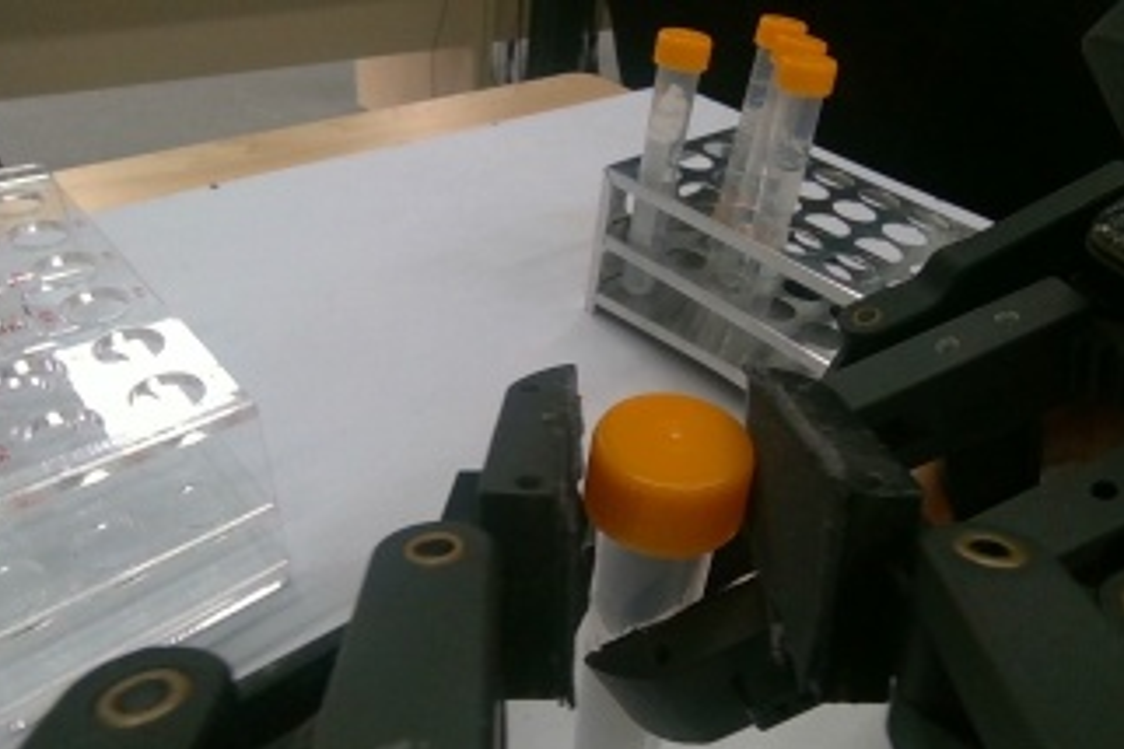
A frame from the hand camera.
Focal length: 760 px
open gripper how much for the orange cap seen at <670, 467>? approximately 1.9 cm
